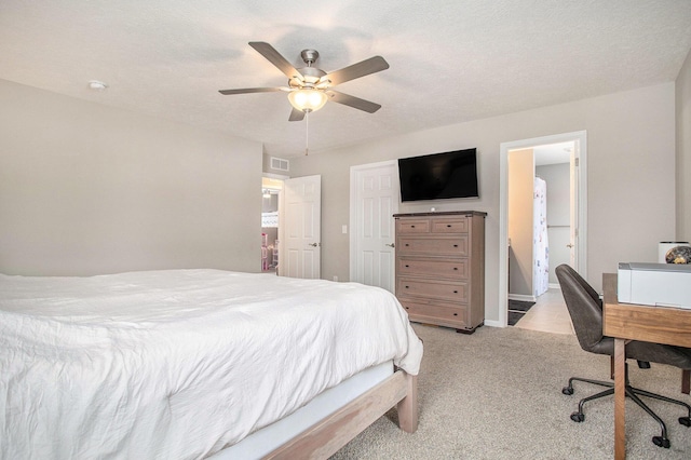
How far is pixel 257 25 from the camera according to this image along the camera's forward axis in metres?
2.24

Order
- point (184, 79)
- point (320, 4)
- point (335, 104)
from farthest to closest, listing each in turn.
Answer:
point (335, 104) → point (184, 79) → point (320, 4)

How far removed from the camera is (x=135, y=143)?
3805 millimetres

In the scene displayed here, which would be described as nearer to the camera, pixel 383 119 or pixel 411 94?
pixel 411 94

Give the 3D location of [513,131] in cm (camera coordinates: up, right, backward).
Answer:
(111, 189, -391)

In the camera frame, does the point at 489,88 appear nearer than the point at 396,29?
No

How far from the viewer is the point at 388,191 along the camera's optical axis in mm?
4875

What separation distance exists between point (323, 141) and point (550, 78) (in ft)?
9.72

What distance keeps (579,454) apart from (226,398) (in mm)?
1720

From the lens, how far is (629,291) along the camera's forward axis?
5.06 feet

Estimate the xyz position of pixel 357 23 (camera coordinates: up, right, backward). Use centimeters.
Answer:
(131, 8, -221)

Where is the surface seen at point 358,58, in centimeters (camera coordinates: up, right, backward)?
(131, 10, -265)

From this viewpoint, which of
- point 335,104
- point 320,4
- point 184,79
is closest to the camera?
point 320,4

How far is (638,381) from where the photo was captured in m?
2.49

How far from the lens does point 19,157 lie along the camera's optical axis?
3.07m

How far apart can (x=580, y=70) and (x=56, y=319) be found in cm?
374

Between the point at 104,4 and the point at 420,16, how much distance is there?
189 cm

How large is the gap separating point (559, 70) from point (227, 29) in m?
2.61

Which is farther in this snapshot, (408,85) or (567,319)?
(567,319)

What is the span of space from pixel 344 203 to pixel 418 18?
3.36 m

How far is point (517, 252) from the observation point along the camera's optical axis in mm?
5695

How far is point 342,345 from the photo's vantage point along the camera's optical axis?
4.85 feet

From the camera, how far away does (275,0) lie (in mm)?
2012
